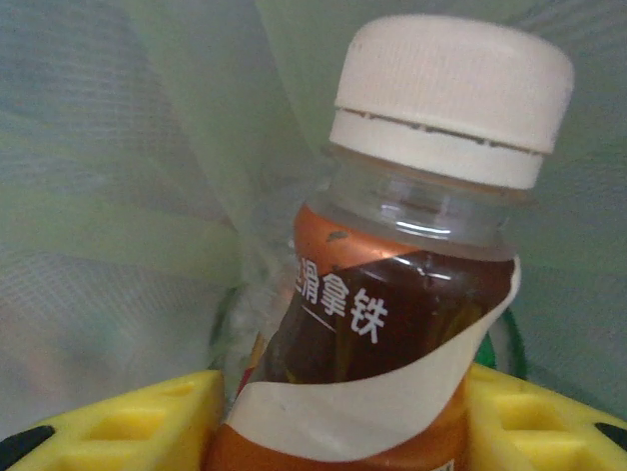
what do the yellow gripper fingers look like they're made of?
They look like molded or printed plastic.

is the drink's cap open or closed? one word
Closed

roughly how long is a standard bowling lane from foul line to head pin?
It's about 18.3 metres, or 60 feet.

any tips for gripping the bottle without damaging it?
Grip it around the body with light, even force so the sides don't get crushed.

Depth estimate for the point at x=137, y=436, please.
7.3cm

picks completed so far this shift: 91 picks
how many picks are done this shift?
91 picks

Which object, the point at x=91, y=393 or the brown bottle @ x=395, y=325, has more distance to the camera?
the point at x=91, y=393

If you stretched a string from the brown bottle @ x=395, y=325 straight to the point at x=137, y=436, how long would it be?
5.3cm

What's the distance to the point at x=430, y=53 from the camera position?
5.9cm

